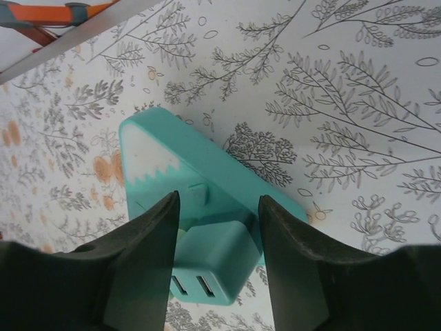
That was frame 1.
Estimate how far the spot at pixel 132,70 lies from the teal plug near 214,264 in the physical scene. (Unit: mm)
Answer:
I get 184 mm.
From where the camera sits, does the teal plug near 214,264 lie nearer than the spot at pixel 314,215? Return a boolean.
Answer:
true
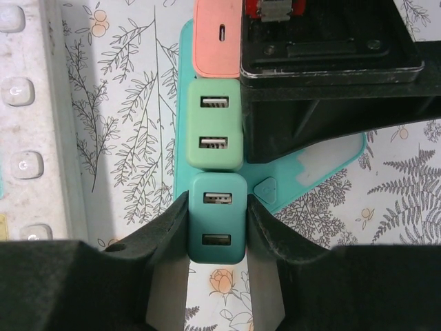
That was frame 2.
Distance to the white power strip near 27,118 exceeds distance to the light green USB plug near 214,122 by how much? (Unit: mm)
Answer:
Around 32 mm, I think.
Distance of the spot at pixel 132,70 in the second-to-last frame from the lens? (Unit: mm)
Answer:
Roughly 232 mm from the viewpoint.
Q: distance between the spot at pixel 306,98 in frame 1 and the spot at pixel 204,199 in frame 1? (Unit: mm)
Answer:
Looks like 83 mm.
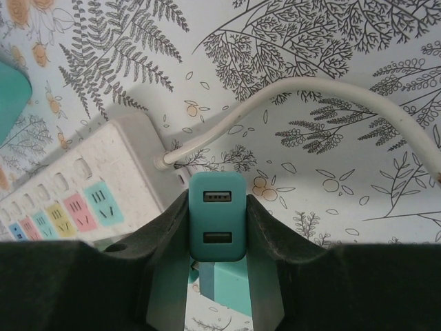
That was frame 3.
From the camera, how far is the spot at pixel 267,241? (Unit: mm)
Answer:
I'd say 83 mm.
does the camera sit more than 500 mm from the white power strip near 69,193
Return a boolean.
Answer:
false
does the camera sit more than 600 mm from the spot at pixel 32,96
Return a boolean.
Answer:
false
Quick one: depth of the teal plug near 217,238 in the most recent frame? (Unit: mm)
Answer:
Depth: 118 mm.
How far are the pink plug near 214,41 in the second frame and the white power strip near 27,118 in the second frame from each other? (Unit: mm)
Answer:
About 115 mm.
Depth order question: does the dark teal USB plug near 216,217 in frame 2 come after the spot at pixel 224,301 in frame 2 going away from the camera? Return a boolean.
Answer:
false
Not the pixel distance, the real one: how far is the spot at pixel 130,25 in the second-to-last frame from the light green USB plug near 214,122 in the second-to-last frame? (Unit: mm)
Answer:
It's about 124 mm.
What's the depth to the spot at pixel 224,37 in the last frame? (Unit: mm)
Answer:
146 mm from the camera.
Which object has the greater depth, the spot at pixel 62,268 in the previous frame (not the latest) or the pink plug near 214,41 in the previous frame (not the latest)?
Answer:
My answer is the pink plug near 214,41 in the previous frame (not the latest).
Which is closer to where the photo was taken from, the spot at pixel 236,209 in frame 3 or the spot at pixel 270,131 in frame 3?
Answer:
The spot at pixel 236,209 in frame 3, I think.
